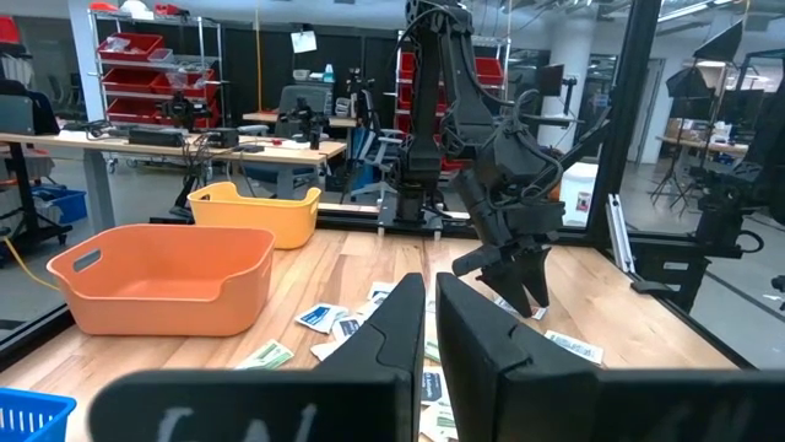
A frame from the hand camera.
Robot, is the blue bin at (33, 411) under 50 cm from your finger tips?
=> yes
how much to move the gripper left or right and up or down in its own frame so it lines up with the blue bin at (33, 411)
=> left: 24.4 cm, down: 14.5 cm
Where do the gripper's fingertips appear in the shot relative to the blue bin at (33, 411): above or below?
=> above
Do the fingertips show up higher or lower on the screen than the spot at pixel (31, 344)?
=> higher
